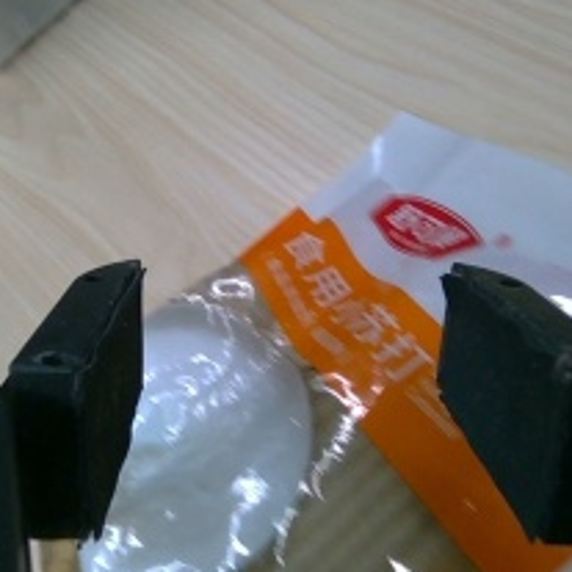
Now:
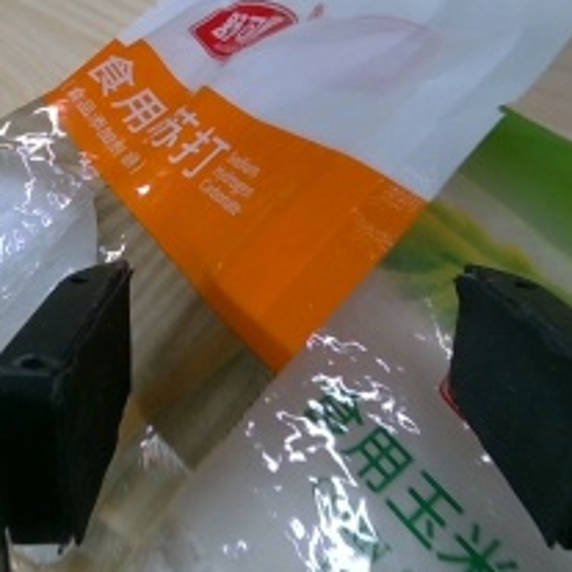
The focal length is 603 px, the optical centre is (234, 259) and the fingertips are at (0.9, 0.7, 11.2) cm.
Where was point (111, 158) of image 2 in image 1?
[301, 329]
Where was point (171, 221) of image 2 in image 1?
[385, 424]
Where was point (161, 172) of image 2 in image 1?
[365, 367]
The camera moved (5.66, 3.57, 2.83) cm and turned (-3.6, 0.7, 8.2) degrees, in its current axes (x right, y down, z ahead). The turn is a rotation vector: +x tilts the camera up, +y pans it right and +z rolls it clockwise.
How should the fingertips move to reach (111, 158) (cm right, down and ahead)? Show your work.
In image 1: (301, 329)
Lens distortion: small
Corrected for the turn = (301, 329) rotated by (3.6, -0.7, -8.2) degrees = (300, 281)
Parallax in x = 300 - 111 = 189 px
Pixels from centre = 300 - 234 = 66 px
Depth = (focal length * move right - pixels from centre * move ahead) / parallax = (603 * 5.66 - 66 * 2.83) / 189 = (3412.98 - 186.78) / 189 = 3226.2 / 189 = 17.1 cm
Right of the camera = (x - centre x) * depth / focal length = (111 - 234) * 17.1 / 603 = -3.5 cm
Down from the camera = (y - centre y) * depth / focal length = (158 - 259) * 17.1 / 603 = -2.9 cm
Offset = (right, down, depth) - fingertips = (-3.5, -2.9, 17.1) - (0.9, 0.7, 11.2) = (-4.4, -3.6, 5.9) cm
Between the fingers? no
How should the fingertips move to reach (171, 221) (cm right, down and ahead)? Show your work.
In image 1: (385, 424)
Lens distortion: small
Corrected for the turn = (385, 424) rotated by (3.6, -0.7, -8.2) degrees = (394, 361)
Parallax in x = 394 - 171 = 223 px
Pixels from centre = 394 - 234 = 160 px
Depth = (focal length * move right - pixels from centre * move ahead) / parallax = (603 * 5.66 - 160 * 2.83) / 223 = (3412.98 - 452.8) / 223 = 2960.18 / 223 = 13.3 cm
Right of the camera = (x - centre x) * depth / focal length = (171 - 234) * 13.3 / 603 = -1.4 cm
Down from the camera = (y - centre y) * depth / focal length = (221 - 259) * 13.3 / 603 = -0.8 cm
Offset = (right, down, depth) - fingertips = (-1.4, -0.8, 13.3) - (0.9, 0.7, 11.2) = (-2.3, -1.5, 2.1) cm
Between the fingers? no
